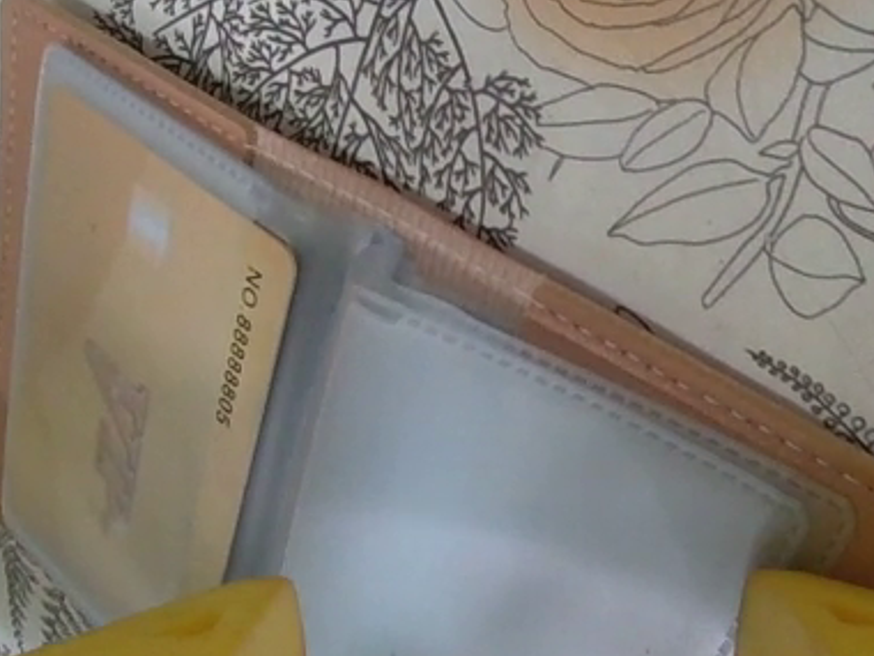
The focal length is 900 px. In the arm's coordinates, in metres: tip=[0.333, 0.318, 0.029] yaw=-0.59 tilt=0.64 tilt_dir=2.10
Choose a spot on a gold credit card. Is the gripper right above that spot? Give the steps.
Gold credit card: pixel (152, 298)
Where the gripper would land: (574, 576)
Offset right in the image ≈ -0.064 m
Offset up in the image ≈ 0.027 m
Image right, in the arm's axes = (cos(yaw), sin(yaw)) = (cos(-0.59), sin(-0.59)) = (0.831, -0.556)
Image up, in the arm's axes = (-sin(yaw), cos(yaw)) = (0.556, 0.831)
Move = offset right × image right + offset up × image up = -0.064 × (0.831, -0.556) + 0.027 × (0.556, 0.831) = (-0.038, 0.058) m
Target = tip + move = (0.333, 0.318) + (-0.038, 0.058) = (0.295, 0.376) m
Length of the move = √((-0.038)² + 0.058²) = 0.069 m
Lined up (within 0.02 m)? 0.069 ≥ 0.02, so no
